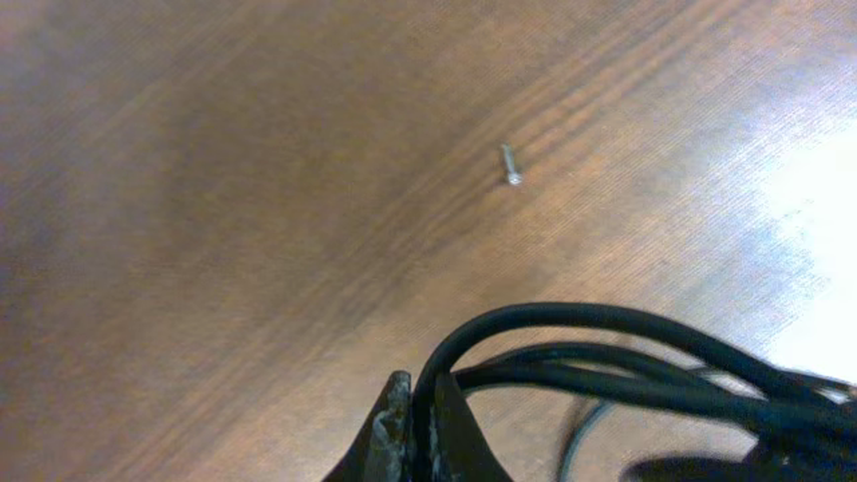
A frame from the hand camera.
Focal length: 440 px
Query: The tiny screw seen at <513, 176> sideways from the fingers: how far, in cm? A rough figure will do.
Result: 5 to the right
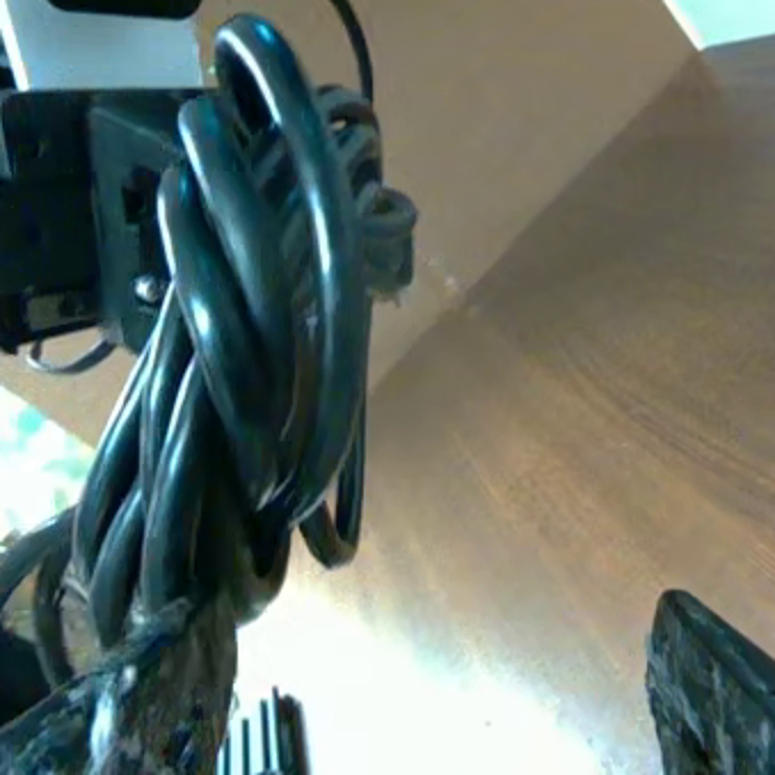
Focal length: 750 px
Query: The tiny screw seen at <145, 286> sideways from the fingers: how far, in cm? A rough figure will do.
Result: 8 to the left
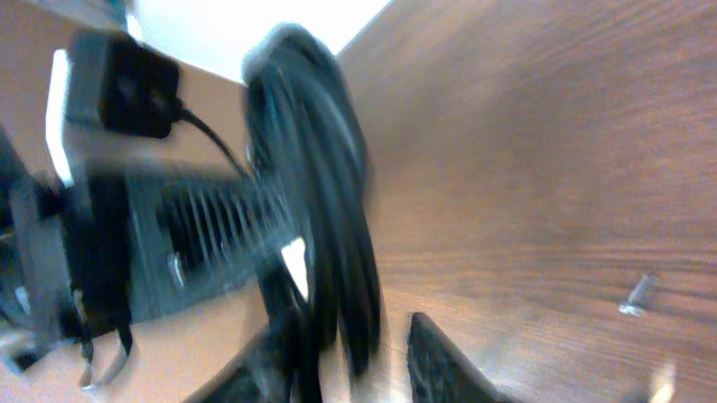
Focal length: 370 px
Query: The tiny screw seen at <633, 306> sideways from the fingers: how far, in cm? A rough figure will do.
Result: 15 to the right
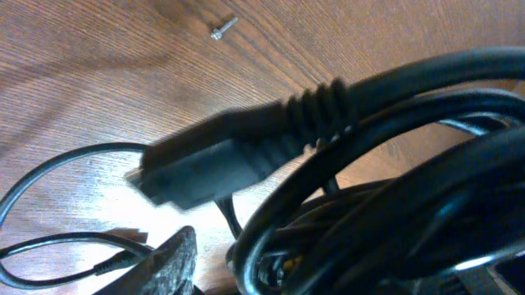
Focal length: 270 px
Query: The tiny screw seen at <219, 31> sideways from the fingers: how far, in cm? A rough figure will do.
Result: 3 to the left
